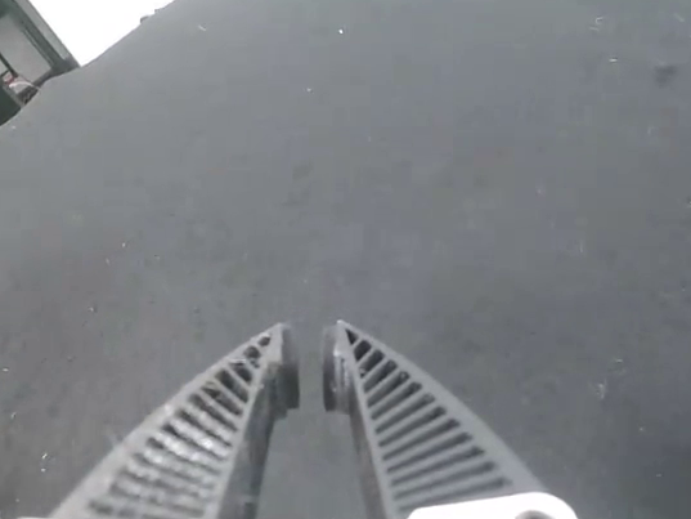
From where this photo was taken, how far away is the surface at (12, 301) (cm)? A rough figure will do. It's about 29 cm away.
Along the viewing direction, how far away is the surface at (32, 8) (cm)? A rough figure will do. 264 cm or so.
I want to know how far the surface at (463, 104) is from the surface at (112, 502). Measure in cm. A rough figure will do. That's roughly 22 cm.
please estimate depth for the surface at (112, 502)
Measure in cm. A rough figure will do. It's about 9 cm away.
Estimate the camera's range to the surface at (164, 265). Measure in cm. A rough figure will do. I'd estimate 27 cm.
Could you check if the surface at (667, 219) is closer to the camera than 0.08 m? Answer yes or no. no
